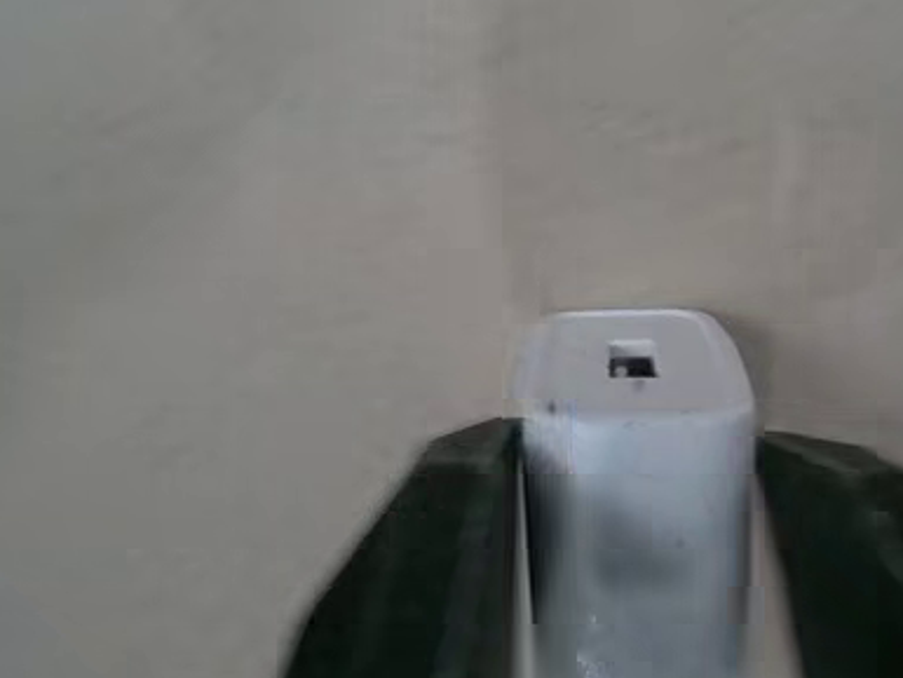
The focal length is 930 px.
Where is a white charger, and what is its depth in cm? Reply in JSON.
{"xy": [632, 503], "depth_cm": 8.8}
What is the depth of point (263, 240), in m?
0.12
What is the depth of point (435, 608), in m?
0.07
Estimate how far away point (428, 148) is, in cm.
11.4
